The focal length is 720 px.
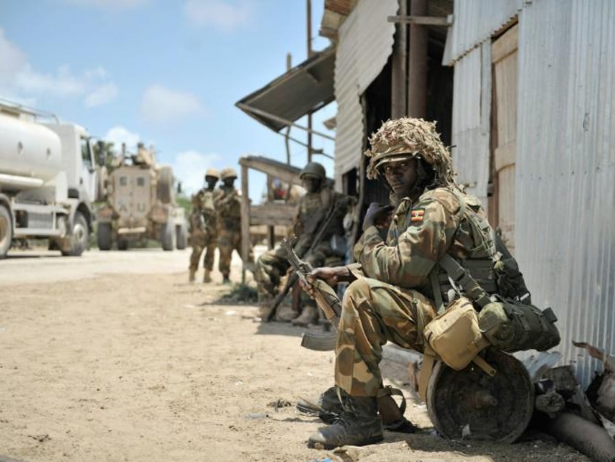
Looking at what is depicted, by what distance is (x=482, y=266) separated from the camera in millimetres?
3529

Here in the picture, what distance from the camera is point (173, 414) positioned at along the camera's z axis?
13.8ft

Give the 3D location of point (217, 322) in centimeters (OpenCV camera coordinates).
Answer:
(-106, 108, 854)

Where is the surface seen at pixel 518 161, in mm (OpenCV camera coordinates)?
(1481, -488, 5044)

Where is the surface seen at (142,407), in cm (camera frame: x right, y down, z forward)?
(-98, 105, 431)

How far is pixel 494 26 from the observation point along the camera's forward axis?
5.72 metres

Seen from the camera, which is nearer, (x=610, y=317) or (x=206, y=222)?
(x=610, y=317)

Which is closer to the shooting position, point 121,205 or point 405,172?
point 405,172

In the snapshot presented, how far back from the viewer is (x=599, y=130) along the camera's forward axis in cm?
381

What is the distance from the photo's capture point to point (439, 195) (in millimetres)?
3491

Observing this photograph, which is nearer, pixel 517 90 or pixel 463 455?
pixel 463 455

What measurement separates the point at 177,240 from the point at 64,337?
2306cm

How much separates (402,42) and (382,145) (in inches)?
159

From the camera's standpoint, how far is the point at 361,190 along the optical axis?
8.75 meters

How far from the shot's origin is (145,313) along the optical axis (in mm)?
9030

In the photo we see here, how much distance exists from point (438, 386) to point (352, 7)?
755 centimetres

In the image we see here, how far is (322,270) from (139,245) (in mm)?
28172

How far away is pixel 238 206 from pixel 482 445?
10000 mm

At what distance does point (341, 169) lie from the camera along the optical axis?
34.5ft

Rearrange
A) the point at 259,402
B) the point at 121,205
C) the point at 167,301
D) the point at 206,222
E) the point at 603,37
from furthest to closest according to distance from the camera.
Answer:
the point at 121,205, the point at 206,222, the point at 167,301, the point at 259,402, the point at 603,37

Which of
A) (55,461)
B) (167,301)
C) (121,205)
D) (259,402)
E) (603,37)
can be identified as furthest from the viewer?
(121,205)

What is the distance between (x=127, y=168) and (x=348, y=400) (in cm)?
2399

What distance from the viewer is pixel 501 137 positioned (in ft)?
19.0
